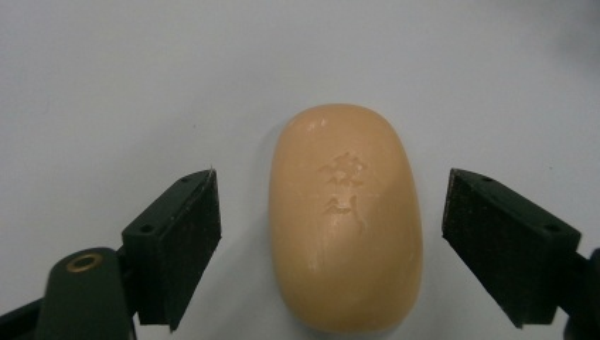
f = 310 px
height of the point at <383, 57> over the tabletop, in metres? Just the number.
0.00

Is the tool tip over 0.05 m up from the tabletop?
nope

